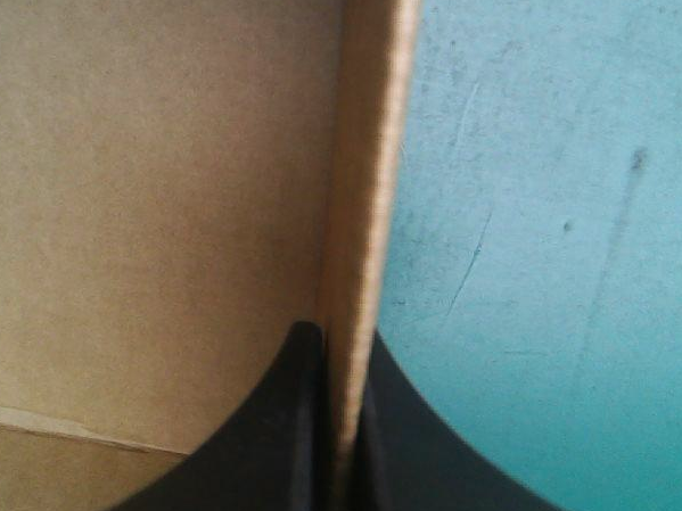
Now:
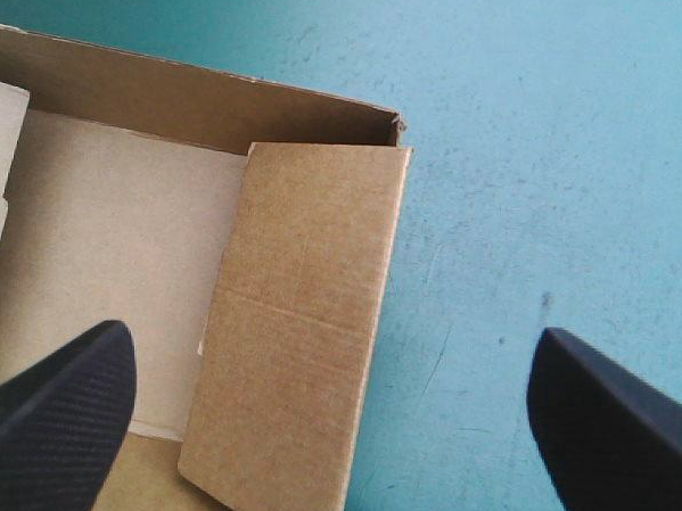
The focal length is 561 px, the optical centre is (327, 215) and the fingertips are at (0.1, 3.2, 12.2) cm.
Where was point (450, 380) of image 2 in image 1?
[489, 288]
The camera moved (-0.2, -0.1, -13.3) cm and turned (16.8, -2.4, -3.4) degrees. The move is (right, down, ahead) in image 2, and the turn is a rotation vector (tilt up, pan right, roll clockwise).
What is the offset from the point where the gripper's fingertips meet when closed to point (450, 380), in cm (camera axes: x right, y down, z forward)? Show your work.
Same point in image 1: (489, 288)
Lens distortion: small
With the camera's turn undone = (489, 288) rotated by (-16.8, 2.4, 3.4) degrees = (521, 481)
Parallax in y = 481 - 380 = 101 px
Pixels from centre = 481 - 215 = 266 px
Depth = (focal length · move down - pixels from centre · move ahead) / parallax = (561 · (-0.1) - 266 · (-13.3)) / 101 = (-56.1 - (-3537.8)) / 101 = 3481.7 / 101 = 34.5 cm
Right of the camera = (x - centre x) · depth / focal length = (450 - 327) · 34.5 / 561 = 7.6 cm
Down from the camera = (y - centre y) · depth / focal length = (380 - 215) · 34.5 / 561 = 10.1 cm
Offset = (right, down, depth) - fingertips = (7.6, 10.1, 34.5) - (0.1, 3.2, 12.2) = (7.5, 6.9, 22.3) cm
Between the fingers? no
